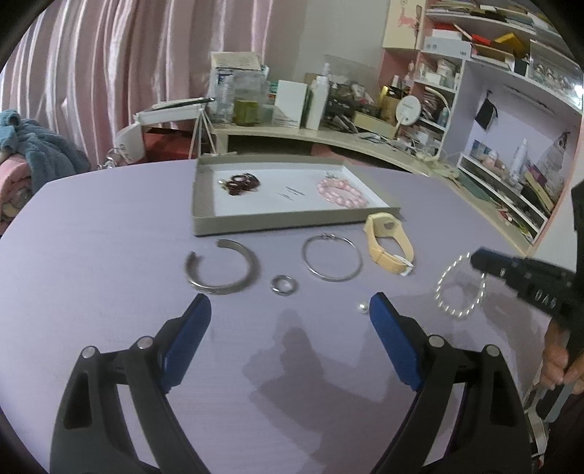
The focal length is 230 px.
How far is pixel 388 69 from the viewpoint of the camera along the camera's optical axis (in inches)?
38.51

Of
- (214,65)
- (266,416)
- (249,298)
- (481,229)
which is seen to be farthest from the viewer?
(214,65)

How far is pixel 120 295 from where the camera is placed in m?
0.162

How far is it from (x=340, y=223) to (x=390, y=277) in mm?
103

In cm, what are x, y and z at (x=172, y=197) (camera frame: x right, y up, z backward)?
(-17.6, 6.0, -29.6)

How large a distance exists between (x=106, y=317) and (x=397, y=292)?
0.294m

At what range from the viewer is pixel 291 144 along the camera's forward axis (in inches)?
32.77

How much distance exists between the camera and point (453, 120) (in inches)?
27.58

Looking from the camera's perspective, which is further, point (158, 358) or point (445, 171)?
point (445, 171)

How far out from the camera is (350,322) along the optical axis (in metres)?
0.186

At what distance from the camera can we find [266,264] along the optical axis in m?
0.226

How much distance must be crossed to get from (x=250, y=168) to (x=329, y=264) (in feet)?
0.820

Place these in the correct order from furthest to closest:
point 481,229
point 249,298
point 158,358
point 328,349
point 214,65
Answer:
point 214,65 > point 481,229 > point 249,298 > point 328,349 > point 158,358

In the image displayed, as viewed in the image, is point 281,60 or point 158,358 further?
point 281,60

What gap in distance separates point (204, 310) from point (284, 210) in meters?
0.225

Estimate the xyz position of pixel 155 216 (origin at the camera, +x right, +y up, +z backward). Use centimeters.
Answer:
(-17.9, 2.8, -25.7)

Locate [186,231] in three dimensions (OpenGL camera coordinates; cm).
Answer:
(-12.4, 0.8, -24.5)

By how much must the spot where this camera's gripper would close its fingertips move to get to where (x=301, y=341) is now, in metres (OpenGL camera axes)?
(0.008, -0.049, -0.036)

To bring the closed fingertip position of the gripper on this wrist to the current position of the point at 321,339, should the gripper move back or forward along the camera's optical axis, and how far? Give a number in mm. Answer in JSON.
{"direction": "forward", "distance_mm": 40}

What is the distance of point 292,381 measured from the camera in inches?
5.51

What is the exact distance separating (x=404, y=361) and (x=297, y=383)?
0.336 ft

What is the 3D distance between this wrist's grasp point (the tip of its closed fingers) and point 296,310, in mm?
66

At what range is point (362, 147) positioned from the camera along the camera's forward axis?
75.5 cm

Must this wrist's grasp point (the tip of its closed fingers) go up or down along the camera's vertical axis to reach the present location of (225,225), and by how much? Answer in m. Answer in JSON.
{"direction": "up", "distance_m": 0.049}

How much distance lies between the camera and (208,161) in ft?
1.191

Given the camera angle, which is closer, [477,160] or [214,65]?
[214,65]

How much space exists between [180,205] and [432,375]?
31.9cm
